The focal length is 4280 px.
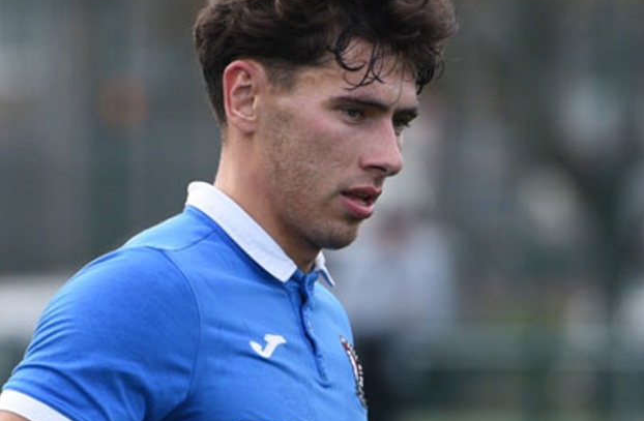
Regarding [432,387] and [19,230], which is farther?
[19,230]

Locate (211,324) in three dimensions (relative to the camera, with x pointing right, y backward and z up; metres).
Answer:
(-0.18, -7.08, -0.19)

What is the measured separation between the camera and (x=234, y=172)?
763cm

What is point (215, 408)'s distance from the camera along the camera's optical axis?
7003 mm

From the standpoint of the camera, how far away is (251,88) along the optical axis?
24.6ft

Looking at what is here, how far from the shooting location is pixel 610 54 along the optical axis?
3506 cm

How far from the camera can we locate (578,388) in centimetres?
2690

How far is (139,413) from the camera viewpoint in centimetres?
683

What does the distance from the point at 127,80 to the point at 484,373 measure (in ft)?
23.0

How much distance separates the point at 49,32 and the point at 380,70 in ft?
129

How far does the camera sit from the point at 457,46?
114 ft

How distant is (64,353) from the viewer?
6.72m

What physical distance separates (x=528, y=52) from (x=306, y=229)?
26.4m

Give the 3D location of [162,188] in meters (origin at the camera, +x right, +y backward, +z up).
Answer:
(-1.43, -38.22, 0.19)

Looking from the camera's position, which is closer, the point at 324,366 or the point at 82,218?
the point at 324,366

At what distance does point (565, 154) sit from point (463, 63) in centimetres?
264

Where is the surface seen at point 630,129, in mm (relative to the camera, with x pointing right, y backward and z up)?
(2429, -33714, 637)

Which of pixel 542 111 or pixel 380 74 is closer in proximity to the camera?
pixel 380 74

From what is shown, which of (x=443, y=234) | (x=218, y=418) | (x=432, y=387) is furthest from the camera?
(x=443, y=234)

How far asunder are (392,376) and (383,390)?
17 cm

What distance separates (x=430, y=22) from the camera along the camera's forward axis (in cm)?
764

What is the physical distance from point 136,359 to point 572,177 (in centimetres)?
2665

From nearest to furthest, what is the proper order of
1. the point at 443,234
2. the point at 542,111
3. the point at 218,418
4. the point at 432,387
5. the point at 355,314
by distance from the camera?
the point at 218,418, the point at 355,314, the point at 432,387, the point at 542,111, the point at 443,234
